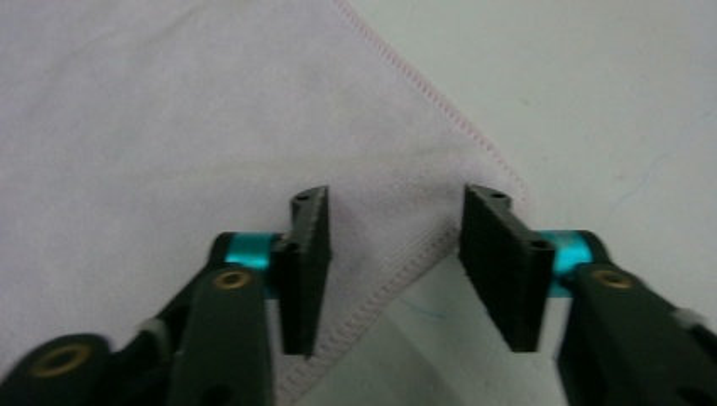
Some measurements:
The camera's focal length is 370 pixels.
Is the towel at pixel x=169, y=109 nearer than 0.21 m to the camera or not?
Yes
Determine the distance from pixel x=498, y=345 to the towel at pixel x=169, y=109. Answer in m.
0.133
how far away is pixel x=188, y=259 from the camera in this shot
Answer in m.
0.103
